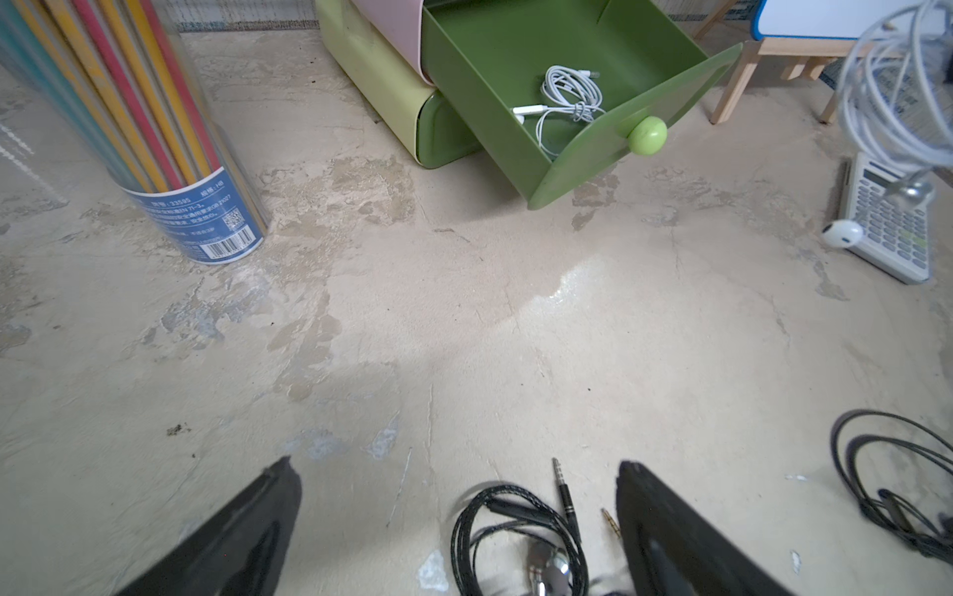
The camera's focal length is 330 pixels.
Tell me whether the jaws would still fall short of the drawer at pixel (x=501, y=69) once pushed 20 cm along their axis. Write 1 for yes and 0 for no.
1

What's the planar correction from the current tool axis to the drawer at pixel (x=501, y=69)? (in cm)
Right: 3.2 cm, up: 11.5 cm

